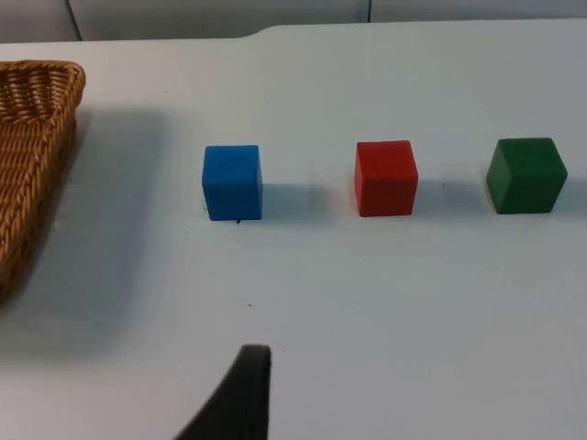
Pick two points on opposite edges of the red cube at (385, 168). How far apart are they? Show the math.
Physical size ~ 6.9 cm
Endpoints: (384, 141), (387, 215)
Size in pixels = sqrt((387 - 384)**2 + (215 - 141)**2) = 74 px
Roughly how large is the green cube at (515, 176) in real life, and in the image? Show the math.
Physical size ~ 7.4 cm
Endpoints: (486, 176), (567, 176)
Size in pixels = 567 - 486 = 81 px
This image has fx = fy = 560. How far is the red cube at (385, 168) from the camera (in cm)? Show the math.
Depth = focal length * physical size / size in pixels = 560 * 6.9 / 74 = 52.2 cm
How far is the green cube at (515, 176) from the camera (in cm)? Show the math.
Depth = focal length * physical size / size in pixels = 560 * 7.4 / 81 = 51.2 cm
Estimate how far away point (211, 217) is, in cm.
52.7
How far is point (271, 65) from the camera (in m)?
0.694
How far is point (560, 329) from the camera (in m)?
0.440
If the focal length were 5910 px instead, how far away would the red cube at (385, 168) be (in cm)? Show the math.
Depth = focal length * physical size / size in pixels = 5910 * 6.9 / 74 = 551.1 cm
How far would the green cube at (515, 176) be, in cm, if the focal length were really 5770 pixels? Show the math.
Depth = focal length * physical size / size in pixels = 5770 * 7.4 / 81 = 527.1 cm
